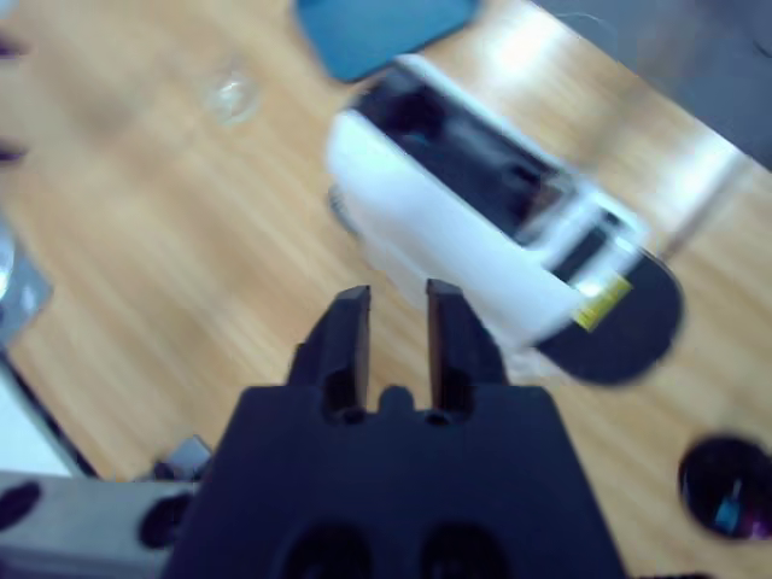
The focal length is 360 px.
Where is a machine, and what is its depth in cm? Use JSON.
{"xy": [483, 217], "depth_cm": 20.7}
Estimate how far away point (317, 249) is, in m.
0.44
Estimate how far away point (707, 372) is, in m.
0.39
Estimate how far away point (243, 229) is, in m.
0.45
